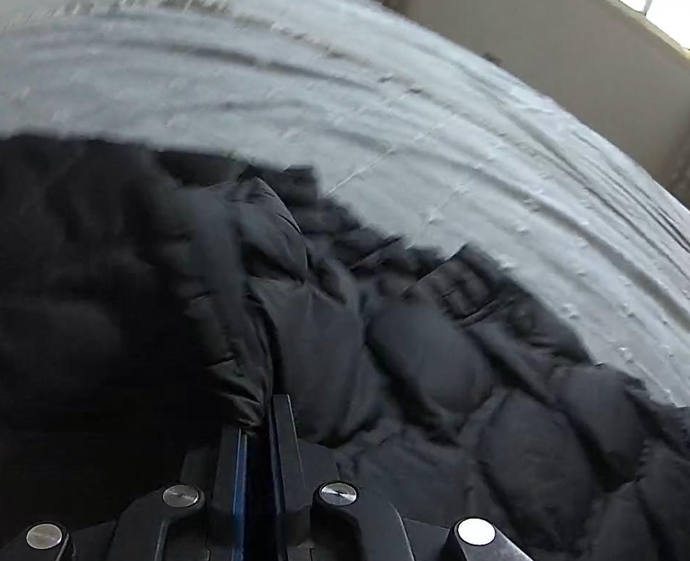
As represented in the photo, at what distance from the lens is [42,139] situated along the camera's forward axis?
0.670 ft

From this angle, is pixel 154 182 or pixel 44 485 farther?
pixel 154 182

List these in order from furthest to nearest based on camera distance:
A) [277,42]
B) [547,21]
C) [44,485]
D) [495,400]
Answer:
[547,21] → [277,42] → [495,400] → [44,485]

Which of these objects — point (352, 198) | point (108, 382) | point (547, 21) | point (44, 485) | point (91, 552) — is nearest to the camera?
point (91, 552)

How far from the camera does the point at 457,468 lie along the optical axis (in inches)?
6.11

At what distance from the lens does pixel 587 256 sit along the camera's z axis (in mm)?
401

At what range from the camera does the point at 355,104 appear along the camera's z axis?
0.45m

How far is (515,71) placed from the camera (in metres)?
1.86

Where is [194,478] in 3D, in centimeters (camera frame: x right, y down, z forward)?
(-3.1, 4.3, 8.4)

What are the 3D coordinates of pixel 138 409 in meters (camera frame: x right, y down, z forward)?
(-0.069, 0.044, 0.134)

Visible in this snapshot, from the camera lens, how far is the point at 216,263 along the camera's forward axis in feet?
0.52

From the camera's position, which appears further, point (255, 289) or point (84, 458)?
point (255, 289)

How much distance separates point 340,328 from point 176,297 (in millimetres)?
63

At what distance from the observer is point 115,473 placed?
12.0 centimetres

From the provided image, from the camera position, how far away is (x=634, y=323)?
35.5cm

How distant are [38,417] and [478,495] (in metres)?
0.16

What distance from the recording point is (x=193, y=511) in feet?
0.23

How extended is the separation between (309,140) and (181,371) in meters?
0.27

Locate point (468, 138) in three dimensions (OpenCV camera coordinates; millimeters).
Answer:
(150, -164, 491)

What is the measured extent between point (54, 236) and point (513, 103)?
0.75 metres

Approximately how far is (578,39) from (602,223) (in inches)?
69.24

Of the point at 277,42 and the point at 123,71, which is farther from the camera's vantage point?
the point at 277,42

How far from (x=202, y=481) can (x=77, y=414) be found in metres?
0.07
